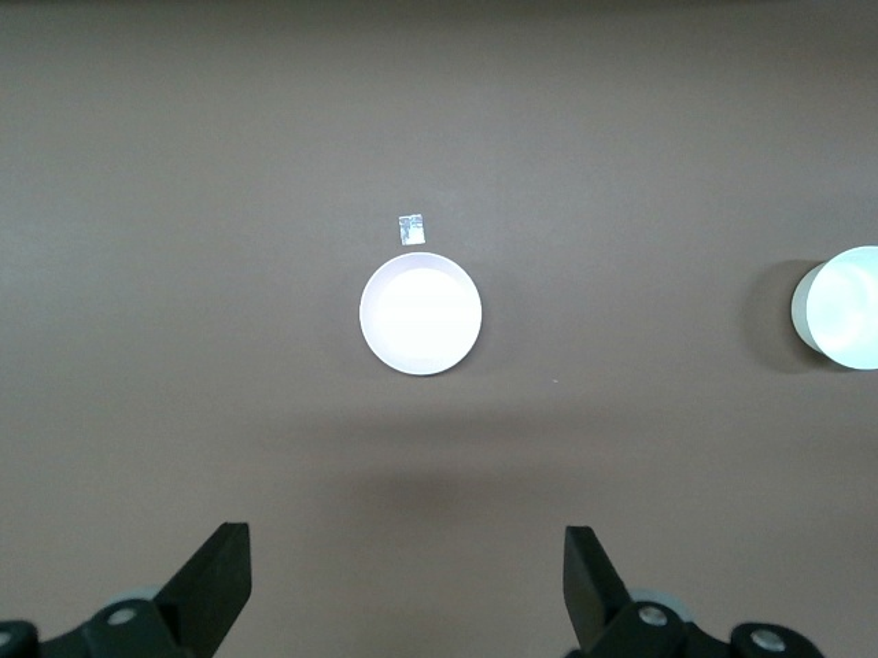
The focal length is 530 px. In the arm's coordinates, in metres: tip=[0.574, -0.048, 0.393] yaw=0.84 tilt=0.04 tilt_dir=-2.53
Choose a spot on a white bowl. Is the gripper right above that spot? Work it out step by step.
White bowl: at (419, 305)
Going straight down, the gripper lands at: (447, 365)
Error right in the image ≈ -0.030 m
Error up in the image ≈ 0.062 m
Image right, in the arm's axes = (cos(yaw), sin(yaw)) = (cos(0.84), sin(0.84)) = (0.667, 0.745)
Image up, in the arm's axes = (-sin(yaw), cos(yaw)) = (-0.745, 0.667)
Move = error right × image right + error up × image up = -0.030 × (0.667, 0.745) + 0.062 × (-0.745, 0.667) = (-0.066, 0.019) m
New position = tip + move = (0.574, -0.048) + (-0.066, 0.019) = (0.508, -0.029) m
Length of the move = √((-0.066)² + 0.019²) = 0.069 m
Lined up (within 0.02 m)? 0.069 ≥ 0.02, so no
